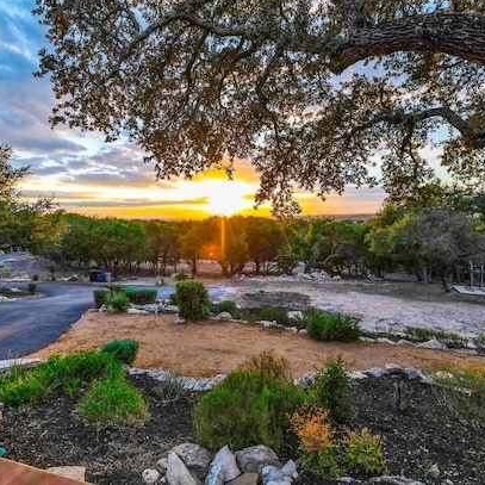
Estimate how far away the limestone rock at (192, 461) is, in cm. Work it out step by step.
Edges: (174, 446), (205, 474)
Physical span ~ 34.5 cm
Apparent span = sqrt((205 - 174)**2 + (474 - 446)**2) = 42 px
Focal length ~ 330 px
Depth = focal length * physical span / apparent span = 330 * 34.5 / 42 = 271.1 cm
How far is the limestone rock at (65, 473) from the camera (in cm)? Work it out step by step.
Edges: (47, 468), (85, 476)
Physical span ~ 29.1 cm
Apparent span = sqrt((85 - 47)**2 + (476 - 468)**2) = 39 px
Depth = focal length * physical span / apparent span = 330 * 29.1 / 39 = 246.2 cm
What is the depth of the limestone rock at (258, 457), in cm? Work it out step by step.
Edges: (237, 466), (278, 455)
Physical span ~ 34.0 cm
Apparent span = sqrt((278 - 237)**2 + (466 - 455)**2) = 42 px
Depth = focal length * physical span / apparent span = 330 * 34.0 / 42 = 267.1 cm
